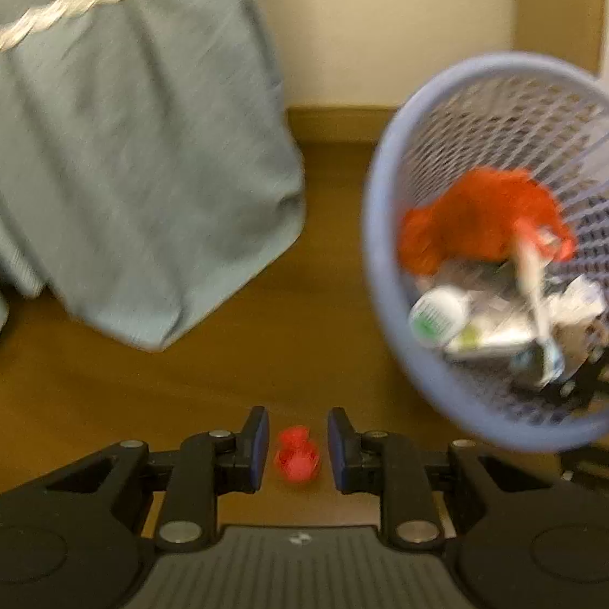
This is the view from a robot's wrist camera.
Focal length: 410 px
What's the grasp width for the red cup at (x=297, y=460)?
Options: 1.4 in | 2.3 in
1.4 in
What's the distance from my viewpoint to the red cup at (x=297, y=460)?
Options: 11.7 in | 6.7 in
11.7 in
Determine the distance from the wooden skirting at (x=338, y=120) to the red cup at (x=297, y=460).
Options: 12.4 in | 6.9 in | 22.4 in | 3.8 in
22.4 in
